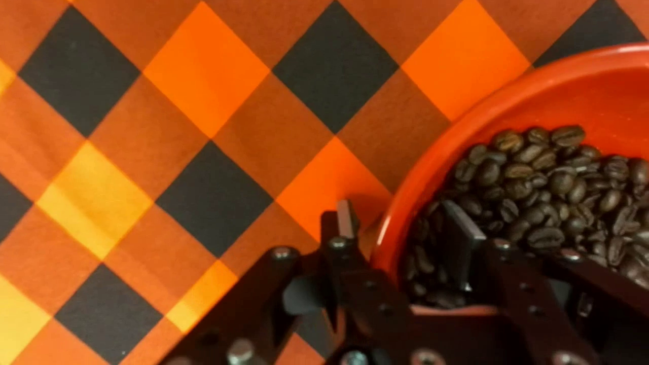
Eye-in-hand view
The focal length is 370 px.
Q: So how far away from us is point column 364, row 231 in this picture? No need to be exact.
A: about 7 inches
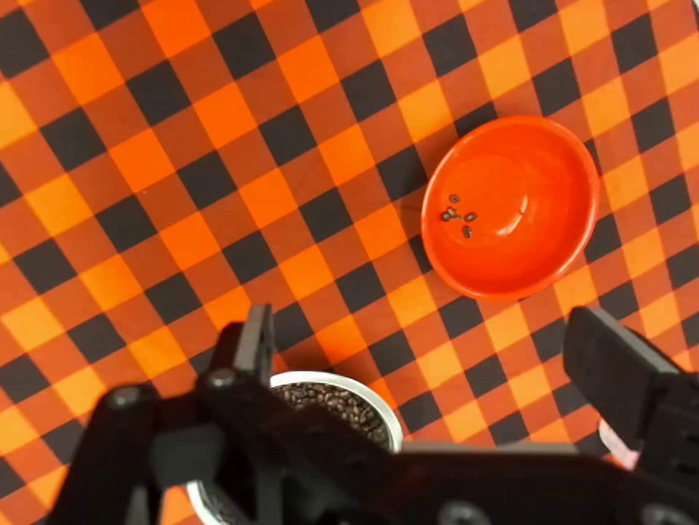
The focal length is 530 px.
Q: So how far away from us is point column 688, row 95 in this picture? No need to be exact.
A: about 21 inches
